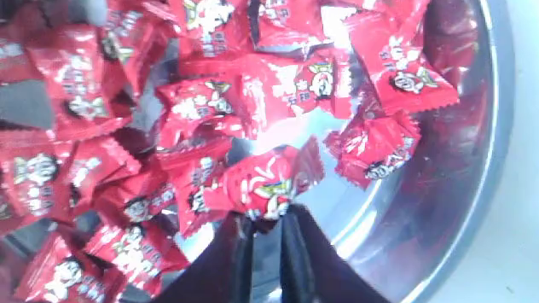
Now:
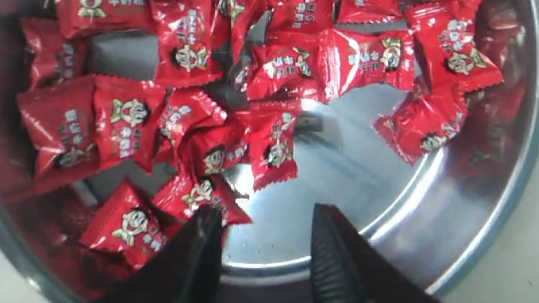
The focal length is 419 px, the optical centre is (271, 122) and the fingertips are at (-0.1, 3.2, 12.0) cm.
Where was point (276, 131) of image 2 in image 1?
[197, 178]
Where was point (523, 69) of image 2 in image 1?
[482, 78]
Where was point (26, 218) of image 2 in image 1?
out of view
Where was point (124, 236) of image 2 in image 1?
[58, 289]
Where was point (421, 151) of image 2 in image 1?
[369, 179]
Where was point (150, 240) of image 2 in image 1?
[86, 289]
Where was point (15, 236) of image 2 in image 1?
out of view
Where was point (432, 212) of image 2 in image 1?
[384, 243]
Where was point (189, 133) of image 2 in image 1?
[101, 188]
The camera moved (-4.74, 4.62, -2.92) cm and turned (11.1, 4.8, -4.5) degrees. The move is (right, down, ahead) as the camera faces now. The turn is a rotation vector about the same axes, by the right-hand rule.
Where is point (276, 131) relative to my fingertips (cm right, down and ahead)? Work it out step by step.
Same point in image 1: (197, 178)
Lens distortion: small
Corrected for the turn = (197, 178) rotated by (-11.1, -4.8, 4.5) degrees = (148, 258)
Disparity in x = 148 - 276 = -128 px
Pixels from centre = 148 - 271 = -123 px
Depth = (focal length * move right - pixels from centre * move ahead) / disparity = (419 * (-4.74) - (-123) * (-2.92)) / (-128) = (-1986.06 - 359.16) / (-128) = -2345.22 / (-128) = 18.3 cm
Right of the camera = (x - centre x) * depth / focal length = (276 - 271) * 18.3 / 419 = 0.2 cm
Down from the camera = (y - centre y) * depth / focal length = (131 - 122) * 18.3 / 419 = 0.4 cm
Offset = (right, down, depth) - fingertips = (0.2, 0.4, 18.3) - (-0.1, 3.2, 12.0) = (0.3, -2.8, 6.3) cm
Between the fingers? no
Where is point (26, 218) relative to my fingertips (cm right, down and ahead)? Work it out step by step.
Same point in image 1: out of view, so can't triangulate
Estimated depth ≈ 16.7 cm
Right of the camera = (x - centre x) * depth / focal length = (26 - 271) * 16.7 / 419 = -9.8 cm
Down from the camera = (y - centre y) * depth / focal length = (218 - 122) * 16.7 / 419 = 3.8 cm
Offset = (right, down, depth) - fingertips = (-9.8, 3.8, 16.7) - (-0.1, 3.2, 12.0) = (-9.7, 0.6, 4.7) cm
Between the fingers? no
